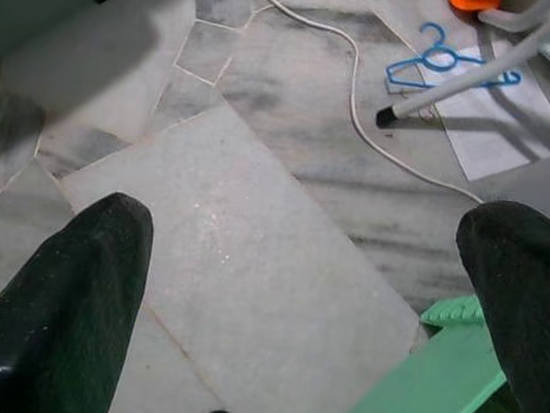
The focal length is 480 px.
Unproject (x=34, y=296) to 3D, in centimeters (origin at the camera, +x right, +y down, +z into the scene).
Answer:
(-3.2, 1.2, 6.3)

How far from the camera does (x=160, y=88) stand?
794 millimetres

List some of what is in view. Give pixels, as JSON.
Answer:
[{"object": "white cable", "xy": [353, 108]}]

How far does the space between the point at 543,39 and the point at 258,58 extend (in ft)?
1.43

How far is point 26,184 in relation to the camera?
2.412 feet

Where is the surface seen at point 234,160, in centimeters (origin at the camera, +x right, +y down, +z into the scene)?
(-6.6, -7.5, 77.1)

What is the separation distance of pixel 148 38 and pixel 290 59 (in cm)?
25.1

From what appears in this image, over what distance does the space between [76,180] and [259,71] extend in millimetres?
352

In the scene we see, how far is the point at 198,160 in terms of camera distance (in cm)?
76.5

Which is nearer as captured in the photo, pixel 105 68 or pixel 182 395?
pixel 182 395

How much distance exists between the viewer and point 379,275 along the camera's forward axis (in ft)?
2.44

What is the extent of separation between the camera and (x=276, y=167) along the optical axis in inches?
30.47

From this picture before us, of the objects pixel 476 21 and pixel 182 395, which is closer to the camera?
pixel 182 395

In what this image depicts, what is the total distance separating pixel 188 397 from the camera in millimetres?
678

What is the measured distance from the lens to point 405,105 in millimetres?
762

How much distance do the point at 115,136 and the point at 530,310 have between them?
76.1 cm

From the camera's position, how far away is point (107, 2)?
0.83 metres

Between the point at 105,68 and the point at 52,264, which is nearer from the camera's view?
the point at 52,264
